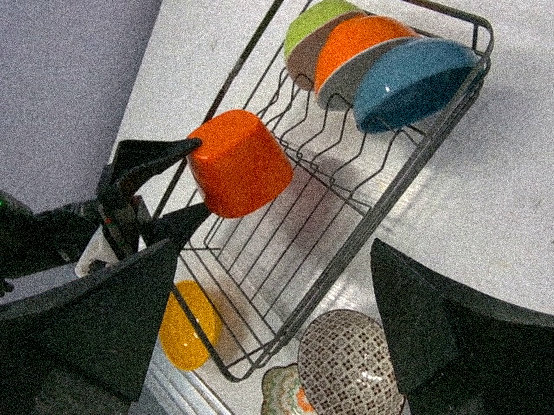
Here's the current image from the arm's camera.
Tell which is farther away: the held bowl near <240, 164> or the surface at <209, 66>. surface at <209, 66>
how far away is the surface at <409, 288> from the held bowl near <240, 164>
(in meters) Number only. 0.265
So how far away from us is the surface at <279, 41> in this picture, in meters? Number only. 0.538
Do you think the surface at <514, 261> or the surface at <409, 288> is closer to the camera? surface at <409, 288>
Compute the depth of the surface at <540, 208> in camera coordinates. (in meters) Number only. 0.311
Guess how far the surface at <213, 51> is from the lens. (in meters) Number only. 0.633
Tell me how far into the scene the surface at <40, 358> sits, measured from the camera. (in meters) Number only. 0.068
